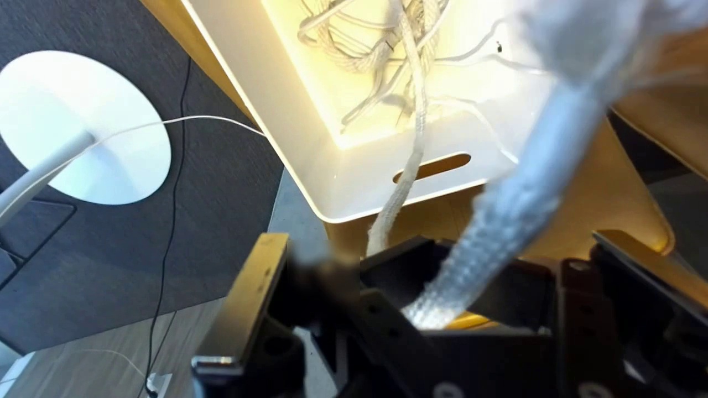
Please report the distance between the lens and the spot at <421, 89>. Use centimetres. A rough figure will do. 54 centimetres
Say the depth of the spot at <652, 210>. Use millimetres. 397 millimetres
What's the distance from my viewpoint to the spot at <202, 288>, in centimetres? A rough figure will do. 182 centimetres
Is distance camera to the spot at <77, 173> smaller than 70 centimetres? no
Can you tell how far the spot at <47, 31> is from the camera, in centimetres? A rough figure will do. 122 centimetres
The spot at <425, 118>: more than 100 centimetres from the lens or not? no
